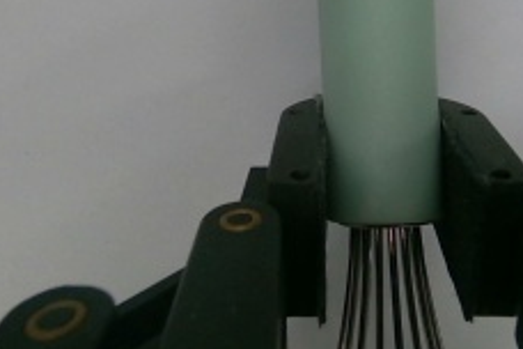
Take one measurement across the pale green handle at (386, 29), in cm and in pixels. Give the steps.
Actual span ≈ 1.9 cm
Endpoints: (322, 31), (433, 28)
Span in the image = √((433 - 322)² + (31 - 28)²) = 111 px
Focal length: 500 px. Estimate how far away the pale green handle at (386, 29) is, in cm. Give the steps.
Distance = focal length × actual span / span in the image = 500 × 1.9 / 111 = 8.6 cm
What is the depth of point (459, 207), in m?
0.083
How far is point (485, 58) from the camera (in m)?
0.140
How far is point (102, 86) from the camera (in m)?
0.136
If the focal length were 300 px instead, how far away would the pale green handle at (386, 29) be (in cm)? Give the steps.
Distance = focal length × actual span / span in the image = 300 × 1.9 / 111 = 5.1 cm
